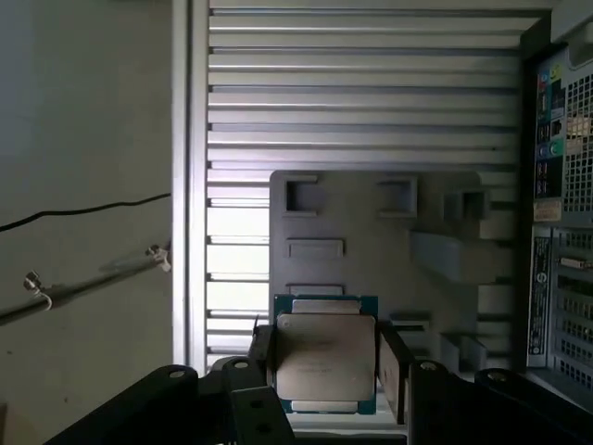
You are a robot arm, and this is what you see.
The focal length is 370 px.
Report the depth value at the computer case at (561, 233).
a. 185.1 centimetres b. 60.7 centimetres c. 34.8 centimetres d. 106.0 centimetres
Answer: c
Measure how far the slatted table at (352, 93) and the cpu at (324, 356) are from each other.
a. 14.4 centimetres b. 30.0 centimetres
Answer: b
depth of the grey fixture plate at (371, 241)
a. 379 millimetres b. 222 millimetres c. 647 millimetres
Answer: a
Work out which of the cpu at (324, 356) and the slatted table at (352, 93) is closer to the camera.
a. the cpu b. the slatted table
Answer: a
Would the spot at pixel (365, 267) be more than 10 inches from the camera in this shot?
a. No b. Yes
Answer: b
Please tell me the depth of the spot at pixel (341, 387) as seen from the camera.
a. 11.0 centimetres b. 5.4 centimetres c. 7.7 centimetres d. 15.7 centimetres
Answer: d
